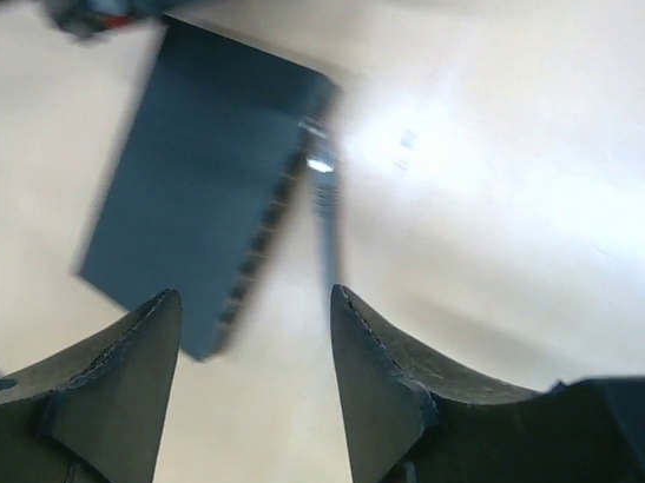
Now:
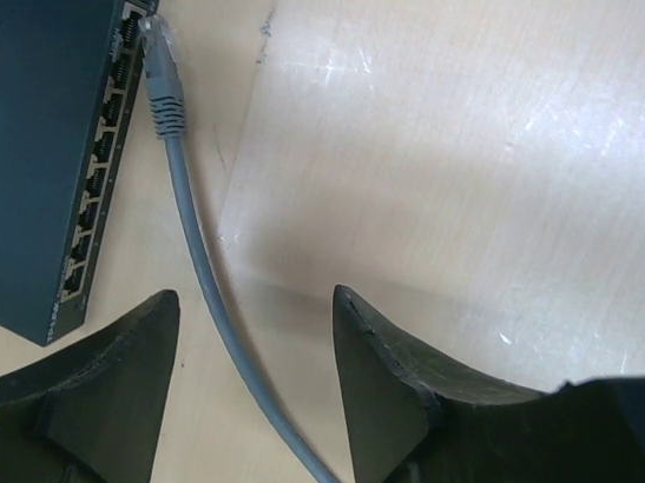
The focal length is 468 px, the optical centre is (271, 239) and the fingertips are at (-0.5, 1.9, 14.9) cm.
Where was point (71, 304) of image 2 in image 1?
[222, 332]
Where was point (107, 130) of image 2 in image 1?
[276, 204]
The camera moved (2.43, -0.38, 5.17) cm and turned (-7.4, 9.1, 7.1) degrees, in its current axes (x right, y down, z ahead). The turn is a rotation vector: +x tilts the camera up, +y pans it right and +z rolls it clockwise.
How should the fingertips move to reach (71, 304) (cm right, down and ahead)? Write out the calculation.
In image 1: (222, 332)
Lens distortion: small
With the camera's turn undone = (222, 332) rotated by (7.4, -9.1, -7.1) degrees = (155, 282)
Disparity in x = 155 - 71 = 84 px
Pixels from centre = 155 - 271 = -116 px
Depth = (focal length · move right - pixels from centre · move ahead) / disparity = (468 · 2.43 - (-116) · 5.17) / 84 = (1137.24 - (-599.72)) / 84 = 1736.96 / 84 = 20.7 cm
Right of the camera = (x - centre x) · depth / focal length = (71 - 271) · 20.7 / 468 = -8.8 cm
Down from the camera = (y - centre y) · depth / focal length = (304 - 239) · 20.7 / 468 = 2.9 cm
From the fingertips = (right, down, depth) - fingertips = (-8.8, 2.9, 20.7) - (-0.5, 1.9, 14.9) = (-8.3, 1.0, 5.8) cm
Between the fingers? no
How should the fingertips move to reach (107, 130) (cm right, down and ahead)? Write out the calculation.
In image 1: (276, 204)
Lens distortion: small
With the camera's turn undone = (276, 204) rotated by (7.4, -9.1, -7.1) degrees = (192, 146)
Disparity in x = 192 - 107 = 85 px
Pixels from centre = 192 - 271 = -79 px
Depth = (focal length · move right - pixels from centre · move ahead) / disparity = (468 · 2.43 - (-79) · 5.17) / 85 = (1137.24 - (-408.43)) / 85 = 1545.67 / 85 = 18.2 cm
Right of the camera = (x - centre x) · depth / focal length = (107 - 271) · 18.2 / 468 = -6.4 cm
Down from the camera = (y - centre y) · depth / focal length = (130 - 239) · 18.2 / 468 = -4.2 cm
From the fingertips = (right, down, depth) - fingertips = (-6.4, -4.2, 18.2) - (-0.5, 1.9, 14.9) = (-5.9, -6.1, 3.3) cm
Between the fingers? no
